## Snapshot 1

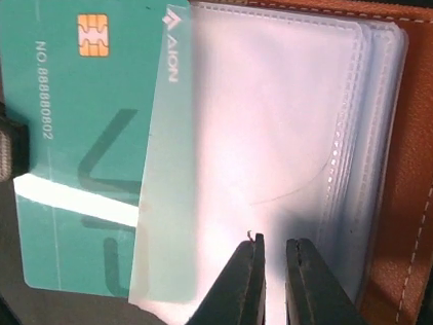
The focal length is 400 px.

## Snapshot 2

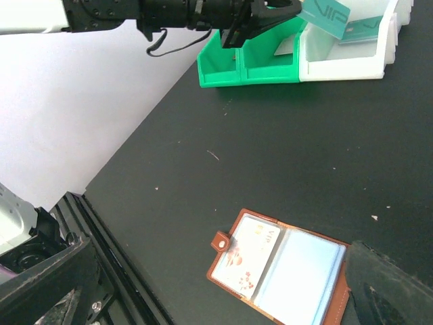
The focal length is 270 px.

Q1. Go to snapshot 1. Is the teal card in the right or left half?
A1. left

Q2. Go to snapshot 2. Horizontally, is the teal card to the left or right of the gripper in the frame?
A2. right

